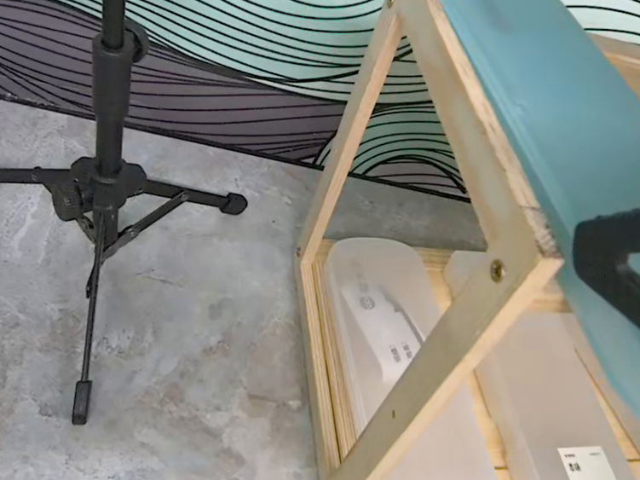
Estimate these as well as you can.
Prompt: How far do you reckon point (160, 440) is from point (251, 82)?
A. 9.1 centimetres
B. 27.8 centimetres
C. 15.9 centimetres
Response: B

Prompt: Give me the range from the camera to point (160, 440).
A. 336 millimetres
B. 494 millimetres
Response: A

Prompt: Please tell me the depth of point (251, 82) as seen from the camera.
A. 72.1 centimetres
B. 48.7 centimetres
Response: B

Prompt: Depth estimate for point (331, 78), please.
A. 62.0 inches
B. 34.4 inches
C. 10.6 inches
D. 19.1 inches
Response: D

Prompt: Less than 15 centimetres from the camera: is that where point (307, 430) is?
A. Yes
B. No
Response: B

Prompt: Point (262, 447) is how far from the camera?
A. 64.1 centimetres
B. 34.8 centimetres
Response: B

